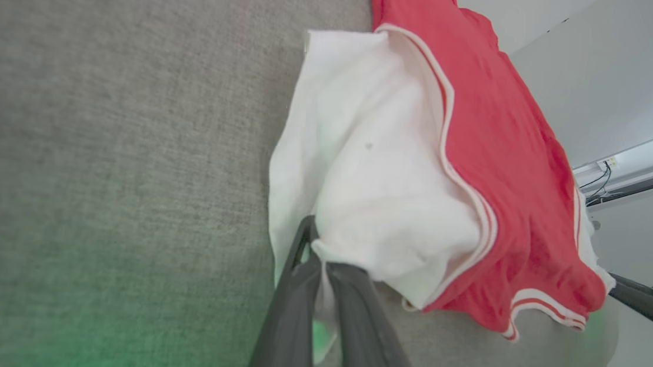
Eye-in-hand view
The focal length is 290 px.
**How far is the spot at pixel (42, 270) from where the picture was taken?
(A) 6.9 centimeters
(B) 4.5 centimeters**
(A) 6.9 centimeters

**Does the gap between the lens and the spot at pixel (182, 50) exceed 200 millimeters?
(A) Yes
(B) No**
(B) No

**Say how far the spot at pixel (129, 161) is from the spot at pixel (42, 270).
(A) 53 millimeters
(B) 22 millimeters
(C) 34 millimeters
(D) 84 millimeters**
(C) 34 millimeters

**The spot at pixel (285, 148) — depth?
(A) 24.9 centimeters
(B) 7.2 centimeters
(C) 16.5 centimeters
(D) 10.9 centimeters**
(D) 10.9 centimeters

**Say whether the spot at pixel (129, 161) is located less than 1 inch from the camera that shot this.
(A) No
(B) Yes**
(A) No

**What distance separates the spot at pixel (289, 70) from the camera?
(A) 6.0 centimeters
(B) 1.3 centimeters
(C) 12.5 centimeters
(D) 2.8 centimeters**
(C) 12.5 centimeters

